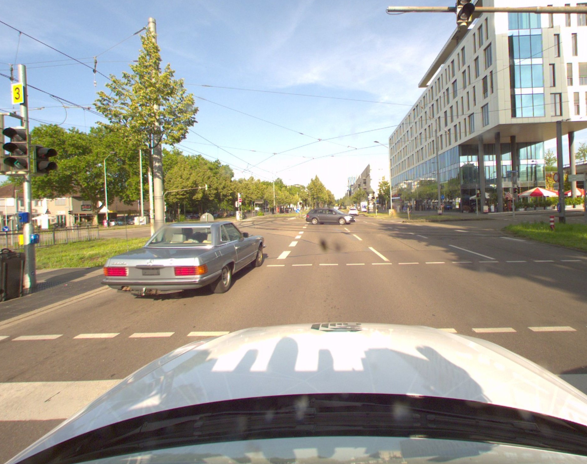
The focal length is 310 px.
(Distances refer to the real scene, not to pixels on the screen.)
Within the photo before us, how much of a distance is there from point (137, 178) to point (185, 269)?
55823mm

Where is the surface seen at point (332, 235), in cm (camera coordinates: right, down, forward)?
(209, 18, 1586)

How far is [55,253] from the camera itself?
14414mm

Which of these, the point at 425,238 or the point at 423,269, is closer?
the point at 423,269

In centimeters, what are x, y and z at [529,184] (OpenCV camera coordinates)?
(3702, -715, 4337)

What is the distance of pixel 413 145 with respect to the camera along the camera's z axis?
71.6 m

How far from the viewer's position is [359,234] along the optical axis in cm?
1610

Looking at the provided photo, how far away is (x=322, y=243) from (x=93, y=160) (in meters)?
45.8

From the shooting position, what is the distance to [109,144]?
49361 millimetres

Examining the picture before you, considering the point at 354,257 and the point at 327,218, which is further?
the point at 327,218

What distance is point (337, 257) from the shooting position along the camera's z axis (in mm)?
9282

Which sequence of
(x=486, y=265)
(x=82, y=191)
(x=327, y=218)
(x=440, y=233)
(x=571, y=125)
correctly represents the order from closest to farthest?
(x=486, y=265)
(x=440, y=233)
(x=327, y=218)
(x=571, y=125)
(x=82, y=191)

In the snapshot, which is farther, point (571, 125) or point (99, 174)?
point (99, 174)

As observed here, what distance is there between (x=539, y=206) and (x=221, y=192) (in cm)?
6574

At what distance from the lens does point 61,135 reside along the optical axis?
4475 cm

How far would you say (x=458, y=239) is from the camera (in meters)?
12.2

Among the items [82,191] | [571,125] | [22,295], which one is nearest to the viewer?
[22,295]

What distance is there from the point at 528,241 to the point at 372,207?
47.9 metres

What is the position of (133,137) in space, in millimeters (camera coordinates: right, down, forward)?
(-4487, -2690, 9232)

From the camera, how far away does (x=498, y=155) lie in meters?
36.6

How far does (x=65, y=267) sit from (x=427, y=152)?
2527 inches

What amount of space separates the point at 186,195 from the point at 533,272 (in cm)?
5856

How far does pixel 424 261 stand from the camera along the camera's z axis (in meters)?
7.88
